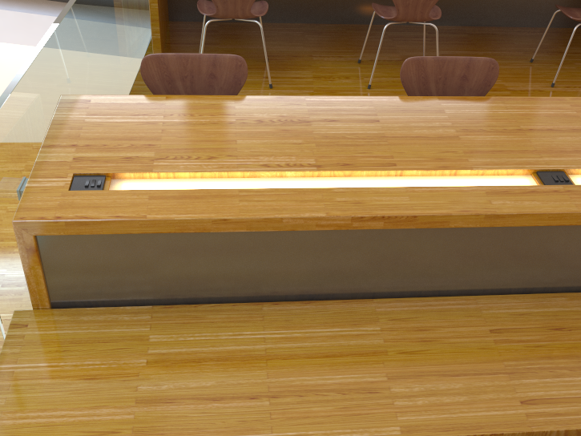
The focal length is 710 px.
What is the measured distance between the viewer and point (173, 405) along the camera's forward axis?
71.4 inches

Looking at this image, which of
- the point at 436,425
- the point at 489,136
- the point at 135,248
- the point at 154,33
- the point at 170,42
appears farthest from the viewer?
the point at 170,42

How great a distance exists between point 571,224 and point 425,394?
26.9 inches

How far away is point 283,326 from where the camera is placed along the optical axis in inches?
81.2

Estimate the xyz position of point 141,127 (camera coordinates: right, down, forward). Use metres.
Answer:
(-0.49, -0.29, 2.35)

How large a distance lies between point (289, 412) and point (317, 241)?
498 millimetres

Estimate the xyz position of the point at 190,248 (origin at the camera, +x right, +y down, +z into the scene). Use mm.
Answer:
(-284, 88, 2023)

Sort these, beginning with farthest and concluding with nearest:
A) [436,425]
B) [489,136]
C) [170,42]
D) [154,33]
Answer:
1. [170,42]
2. [154,33]
3. [489,136]
4. [436,425]

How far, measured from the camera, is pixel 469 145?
2.35m

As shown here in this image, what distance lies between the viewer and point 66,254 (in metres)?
2.00

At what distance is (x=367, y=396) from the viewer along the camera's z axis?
1860 mm

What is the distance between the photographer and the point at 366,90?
13.3ft

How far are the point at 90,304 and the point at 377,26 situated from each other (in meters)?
3.42

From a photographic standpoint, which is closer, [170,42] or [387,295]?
[387,295]

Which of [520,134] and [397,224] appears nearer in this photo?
[397,224]

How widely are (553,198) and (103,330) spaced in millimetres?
1370

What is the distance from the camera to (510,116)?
8.31 ft

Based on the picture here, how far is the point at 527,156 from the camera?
2.30m

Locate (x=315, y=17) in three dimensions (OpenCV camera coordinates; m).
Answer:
(0.17, -1.36, 4.86)

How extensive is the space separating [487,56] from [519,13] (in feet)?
2.16

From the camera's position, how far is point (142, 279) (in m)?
2.07

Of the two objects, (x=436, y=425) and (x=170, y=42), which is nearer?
(x=436, y=425)

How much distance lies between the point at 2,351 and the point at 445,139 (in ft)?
4.95
